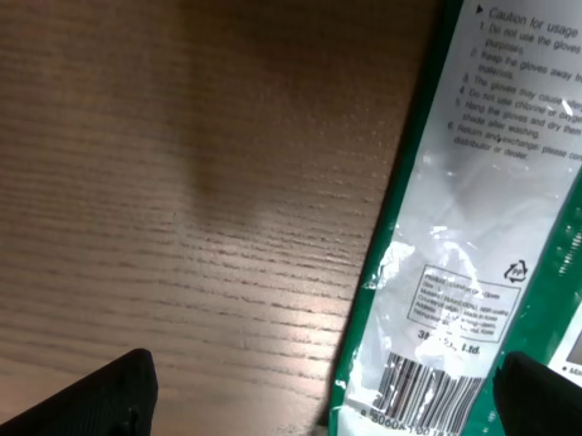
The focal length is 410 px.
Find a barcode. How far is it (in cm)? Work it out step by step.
Pixel: (426, 398)
Endpoints: (380, 385), (469, 410)
Span in the image = √((469 - 380)² + (410 - 385)²) = 92 px
Physical span ≈ 3.5 cm
Depth = focal length × physical span / span in the image = 410 × 3.5 / 92 = 15.6 cm
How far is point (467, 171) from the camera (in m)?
0.125
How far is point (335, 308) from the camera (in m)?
0.150
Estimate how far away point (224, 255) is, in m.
0.143
